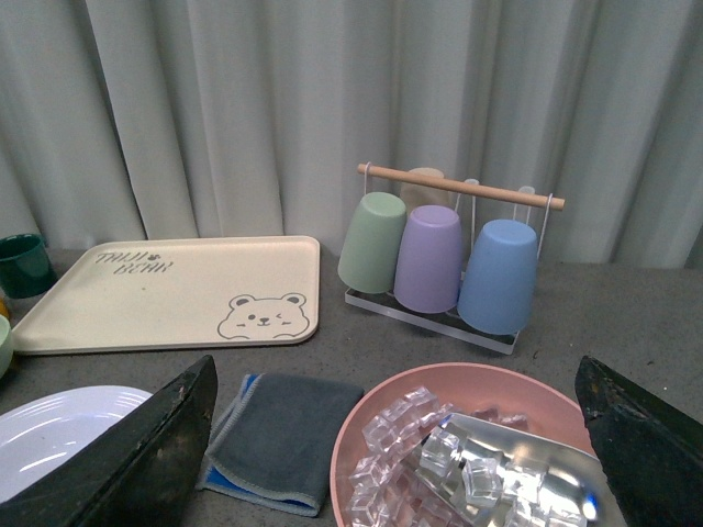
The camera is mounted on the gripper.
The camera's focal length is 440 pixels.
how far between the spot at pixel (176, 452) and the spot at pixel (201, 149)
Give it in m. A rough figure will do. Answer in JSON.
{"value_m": 0.65}
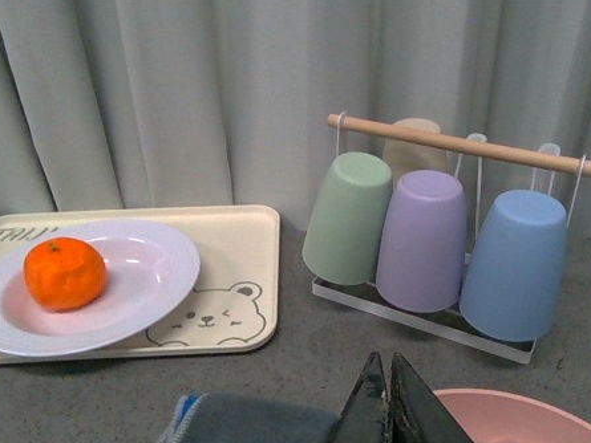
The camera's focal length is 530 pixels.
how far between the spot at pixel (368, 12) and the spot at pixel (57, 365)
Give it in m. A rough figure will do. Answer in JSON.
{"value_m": 0.47}
